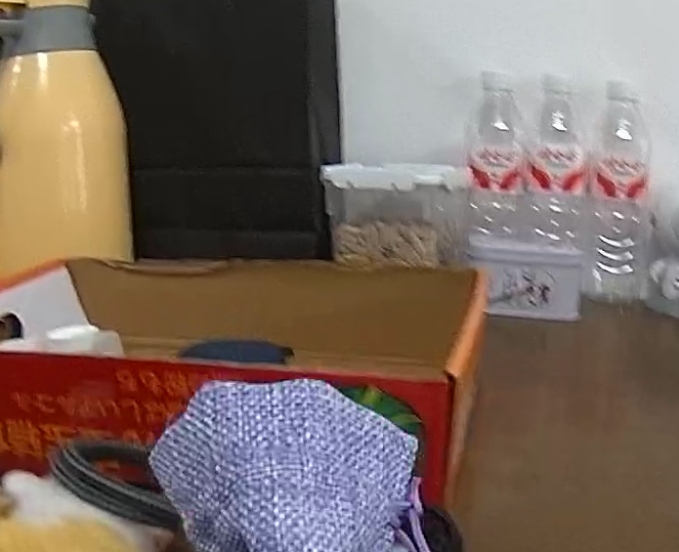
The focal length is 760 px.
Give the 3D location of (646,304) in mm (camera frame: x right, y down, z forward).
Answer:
(313, 19, 738)

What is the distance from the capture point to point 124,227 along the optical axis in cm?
70.2

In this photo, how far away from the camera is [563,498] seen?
346 millimetres

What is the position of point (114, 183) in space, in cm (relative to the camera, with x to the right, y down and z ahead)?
(-20.5, -9.1, 68.4)

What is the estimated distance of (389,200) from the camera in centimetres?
69.3

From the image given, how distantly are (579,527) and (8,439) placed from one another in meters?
0.282

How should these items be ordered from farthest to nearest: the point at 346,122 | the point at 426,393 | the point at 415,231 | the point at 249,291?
the point at 346,122
the point at 415,231
the point at 249,291
the point at 426,393

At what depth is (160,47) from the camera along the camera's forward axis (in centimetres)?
74.9

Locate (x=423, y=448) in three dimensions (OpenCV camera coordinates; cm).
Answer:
(3.4, 6.9, 30.4)

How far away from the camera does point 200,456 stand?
0.419 ft

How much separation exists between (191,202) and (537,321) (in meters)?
0.357

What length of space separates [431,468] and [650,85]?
593 millimetres

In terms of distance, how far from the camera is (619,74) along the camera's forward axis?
2.443ft

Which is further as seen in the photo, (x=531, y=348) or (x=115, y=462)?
(x=531, y=348)

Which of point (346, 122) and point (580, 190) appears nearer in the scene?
point (580, 190)

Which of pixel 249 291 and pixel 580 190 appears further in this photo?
pixel 580 190

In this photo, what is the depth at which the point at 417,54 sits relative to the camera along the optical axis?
2.594ft

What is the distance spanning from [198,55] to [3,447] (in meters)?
0.489

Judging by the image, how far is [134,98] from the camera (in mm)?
766

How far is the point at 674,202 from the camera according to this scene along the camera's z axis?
2.320 feet

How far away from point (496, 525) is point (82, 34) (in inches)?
22.46

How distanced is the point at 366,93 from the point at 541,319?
31.3 centimetres

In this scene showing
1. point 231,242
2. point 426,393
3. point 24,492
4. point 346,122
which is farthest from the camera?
point 346,122
